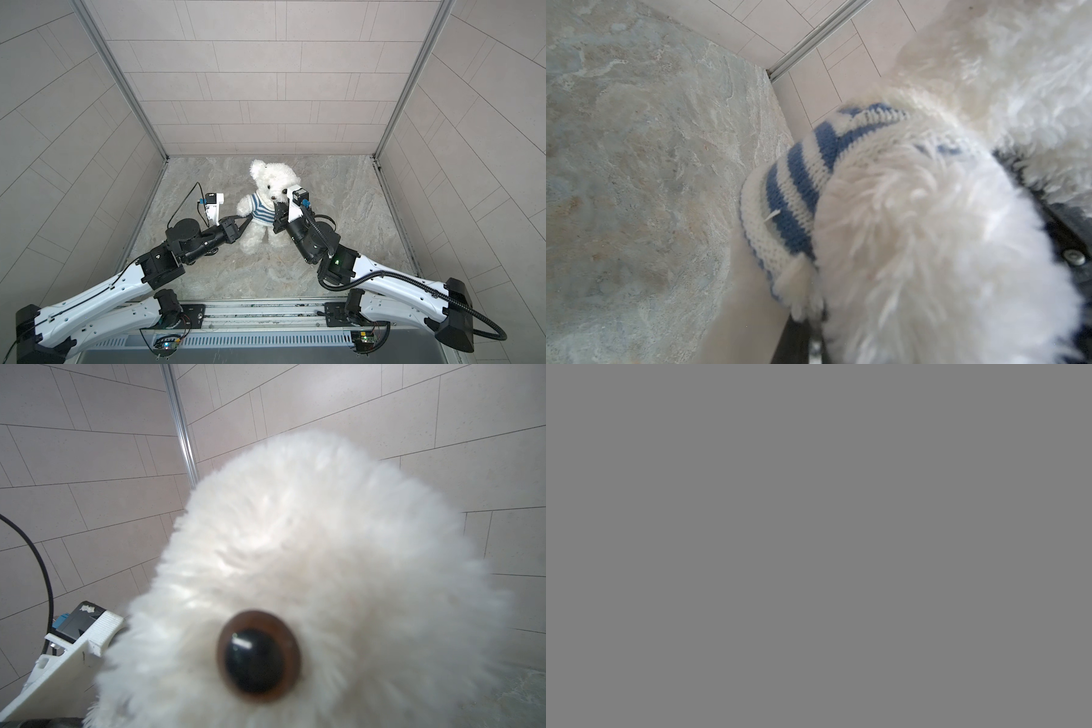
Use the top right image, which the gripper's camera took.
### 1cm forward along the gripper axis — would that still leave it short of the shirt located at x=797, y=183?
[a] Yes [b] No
[a]

